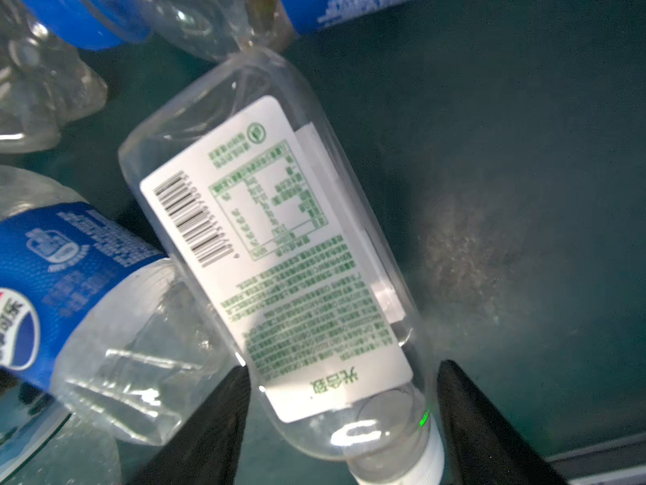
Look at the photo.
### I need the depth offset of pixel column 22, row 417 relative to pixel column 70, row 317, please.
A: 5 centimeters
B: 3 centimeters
A

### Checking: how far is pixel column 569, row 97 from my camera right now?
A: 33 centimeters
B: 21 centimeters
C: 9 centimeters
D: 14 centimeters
C

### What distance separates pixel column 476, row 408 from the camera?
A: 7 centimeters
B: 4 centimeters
A

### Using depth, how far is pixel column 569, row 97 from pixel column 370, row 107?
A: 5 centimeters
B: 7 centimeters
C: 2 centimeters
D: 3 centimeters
B

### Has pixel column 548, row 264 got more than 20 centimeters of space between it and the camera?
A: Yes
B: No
B

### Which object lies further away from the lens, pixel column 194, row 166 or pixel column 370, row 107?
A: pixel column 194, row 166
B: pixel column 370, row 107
B

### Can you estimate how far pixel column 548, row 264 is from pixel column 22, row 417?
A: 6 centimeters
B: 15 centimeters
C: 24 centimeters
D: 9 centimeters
C

